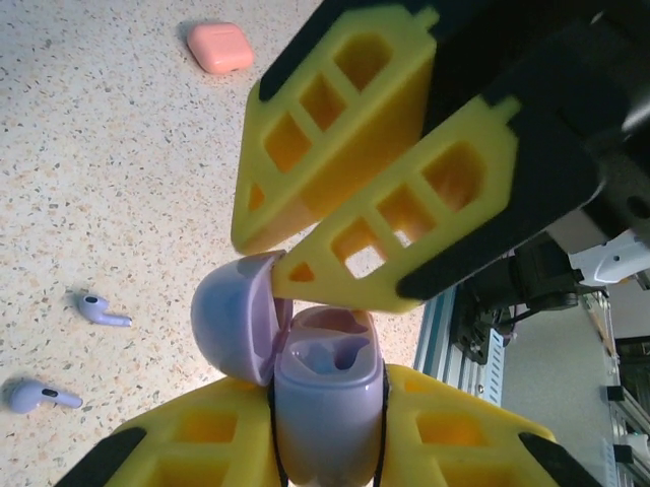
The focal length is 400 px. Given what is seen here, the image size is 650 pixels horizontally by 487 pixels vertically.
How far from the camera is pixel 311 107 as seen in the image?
8.7 cm

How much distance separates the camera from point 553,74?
2.46 inches

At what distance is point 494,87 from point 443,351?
435 mm

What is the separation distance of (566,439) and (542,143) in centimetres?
70.7

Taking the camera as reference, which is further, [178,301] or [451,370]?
[451,370]

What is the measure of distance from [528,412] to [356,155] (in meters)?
0.594

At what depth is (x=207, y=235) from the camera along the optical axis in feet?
1.010

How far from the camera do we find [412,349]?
0.424 meters

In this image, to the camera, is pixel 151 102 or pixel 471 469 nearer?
pixel 471 469

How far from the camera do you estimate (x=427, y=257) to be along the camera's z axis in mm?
71

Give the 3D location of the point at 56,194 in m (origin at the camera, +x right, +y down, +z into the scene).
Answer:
(-0.169, -0.031, 0.247)

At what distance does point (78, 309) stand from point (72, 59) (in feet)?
0.588

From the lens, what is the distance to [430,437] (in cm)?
6.7

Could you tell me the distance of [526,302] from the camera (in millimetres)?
461

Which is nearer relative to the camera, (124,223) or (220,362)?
(220,362)

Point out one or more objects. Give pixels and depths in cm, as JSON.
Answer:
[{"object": "purple charging case", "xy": [330, 391], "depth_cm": 6.7}]

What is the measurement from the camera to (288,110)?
0.086 m

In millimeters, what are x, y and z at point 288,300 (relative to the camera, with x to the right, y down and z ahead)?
(-8, 13, 91)
